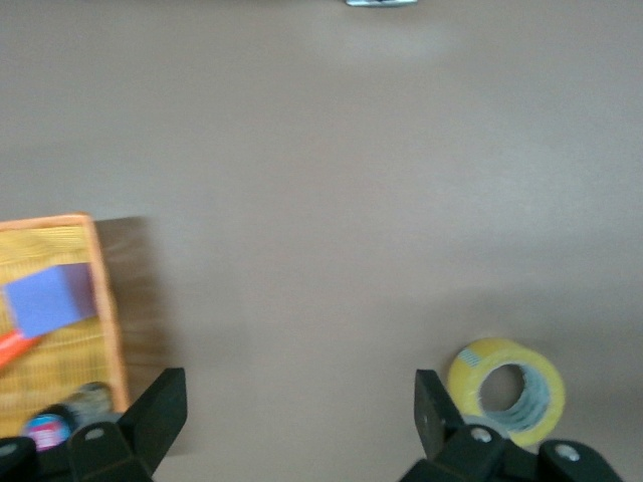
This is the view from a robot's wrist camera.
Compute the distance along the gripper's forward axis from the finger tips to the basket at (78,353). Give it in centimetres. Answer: 27.6
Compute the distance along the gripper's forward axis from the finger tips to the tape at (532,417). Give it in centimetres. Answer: 25.6
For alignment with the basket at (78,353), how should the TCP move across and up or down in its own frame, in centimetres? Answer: 27.5 to the left / 8.8 down
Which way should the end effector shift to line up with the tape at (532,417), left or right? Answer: right
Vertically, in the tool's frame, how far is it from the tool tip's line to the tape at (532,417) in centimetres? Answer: 15.3 down
